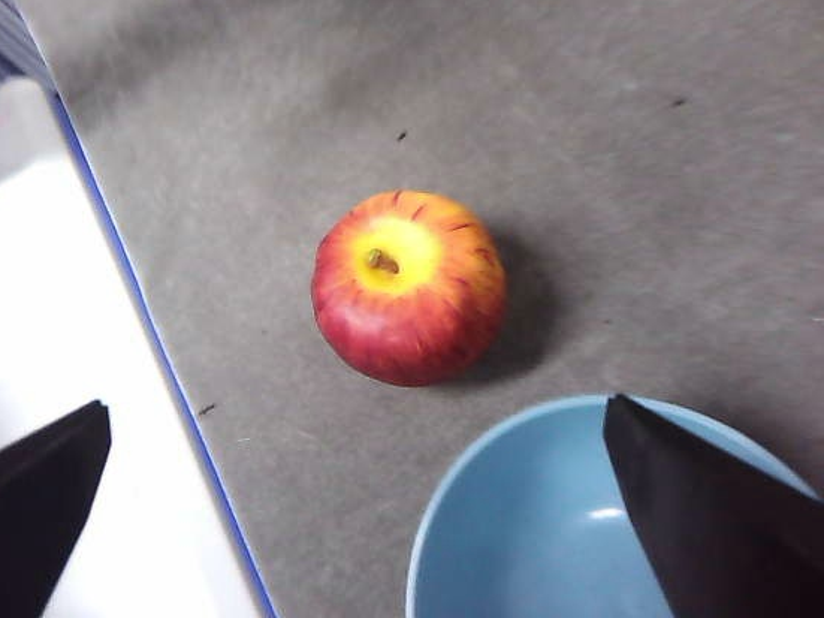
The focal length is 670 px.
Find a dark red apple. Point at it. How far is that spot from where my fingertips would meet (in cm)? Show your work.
Where the fingertips would meet: at (362, 418), depth ~ 12.3 cm
Dark red apple: at (409, 286), depth ~ 23.3 cm
Ahead = object depth - fingertip depth = 23.3 - 12.3 = 11.0 cm
Right of the fingertips ~ 1.7 cm
Down from the fingertips ~ -1.9 cm
Distance = sqrt(ahead**2 + right**2 + down**2) = sqrt(11.0**2 + 1.7**2 + (-1.9)**2) = 11.3 cm
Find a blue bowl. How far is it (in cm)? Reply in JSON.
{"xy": [525, 528], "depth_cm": 23.4}
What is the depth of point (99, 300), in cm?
35.1
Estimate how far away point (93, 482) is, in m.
0.12
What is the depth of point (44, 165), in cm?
40.4
